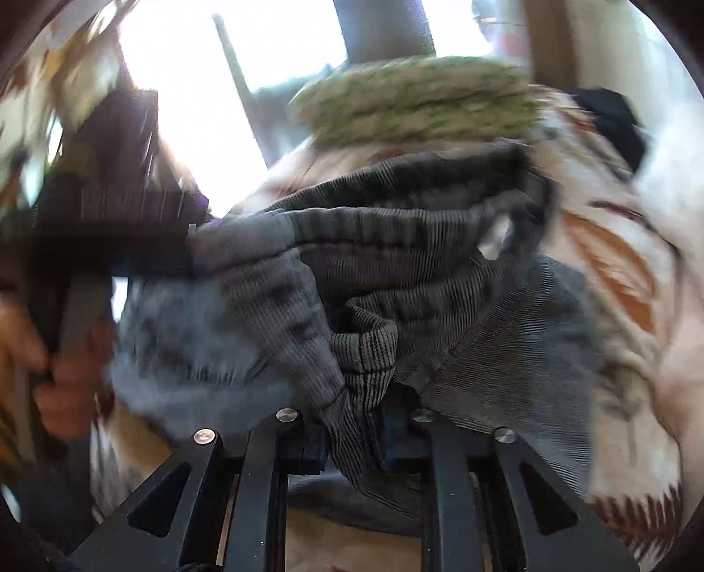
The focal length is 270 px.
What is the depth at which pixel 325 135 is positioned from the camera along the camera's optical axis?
17.53 inches

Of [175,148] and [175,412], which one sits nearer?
[175,412]

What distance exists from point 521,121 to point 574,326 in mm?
432

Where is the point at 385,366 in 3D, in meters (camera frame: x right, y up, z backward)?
(0.013, -0.025, -0.092)

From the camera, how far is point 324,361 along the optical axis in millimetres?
85

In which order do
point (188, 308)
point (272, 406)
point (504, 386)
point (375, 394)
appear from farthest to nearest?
point (188, 308) → point (272, 406) → point (504, 386) → point (375, 394)

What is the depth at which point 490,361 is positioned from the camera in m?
0.121

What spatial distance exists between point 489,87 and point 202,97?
1.663 m

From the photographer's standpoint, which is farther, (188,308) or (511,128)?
(511,128)

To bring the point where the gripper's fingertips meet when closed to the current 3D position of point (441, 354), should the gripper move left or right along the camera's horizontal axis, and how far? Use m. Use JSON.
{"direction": "right", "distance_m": 0.046}

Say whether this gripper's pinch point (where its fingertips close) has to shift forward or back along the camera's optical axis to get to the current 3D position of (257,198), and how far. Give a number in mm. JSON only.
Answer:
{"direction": "forward", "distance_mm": 266}

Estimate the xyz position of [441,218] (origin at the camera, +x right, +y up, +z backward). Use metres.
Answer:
(0.038, 0.031, -0.104)

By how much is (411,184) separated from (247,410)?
0.155 metres

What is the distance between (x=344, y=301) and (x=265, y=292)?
40 millimetres

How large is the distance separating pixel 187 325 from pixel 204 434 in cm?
16.1

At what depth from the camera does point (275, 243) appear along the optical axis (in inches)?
3.27

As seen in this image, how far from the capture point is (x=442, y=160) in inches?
4.37

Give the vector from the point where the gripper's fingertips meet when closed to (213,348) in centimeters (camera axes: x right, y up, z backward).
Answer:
(-10.3, -0.5, -5.3)

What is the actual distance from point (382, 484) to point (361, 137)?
1.640ft

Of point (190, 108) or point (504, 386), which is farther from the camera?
point (190, 108)

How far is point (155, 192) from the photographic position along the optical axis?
6.4 centimetres

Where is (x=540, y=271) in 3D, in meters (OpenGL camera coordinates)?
(0.114, 0.013, -0.133)

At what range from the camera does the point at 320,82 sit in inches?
14.49

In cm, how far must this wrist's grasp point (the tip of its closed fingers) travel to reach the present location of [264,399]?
6.2

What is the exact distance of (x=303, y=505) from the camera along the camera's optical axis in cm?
10.6

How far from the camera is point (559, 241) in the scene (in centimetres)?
19.4

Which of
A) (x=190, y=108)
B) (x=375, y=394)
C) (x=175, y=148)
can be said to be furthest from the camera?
(x=175, y=148)
